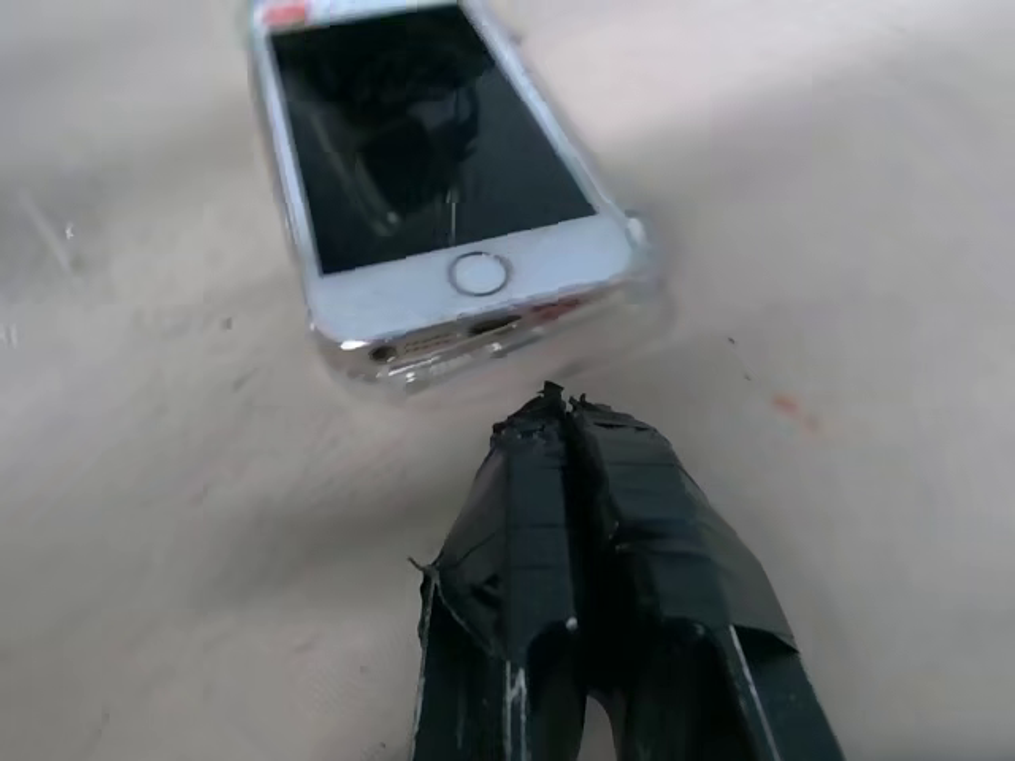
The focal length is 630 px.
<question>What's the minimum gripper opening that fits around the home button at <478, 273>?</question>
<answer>0.011 m</answer>
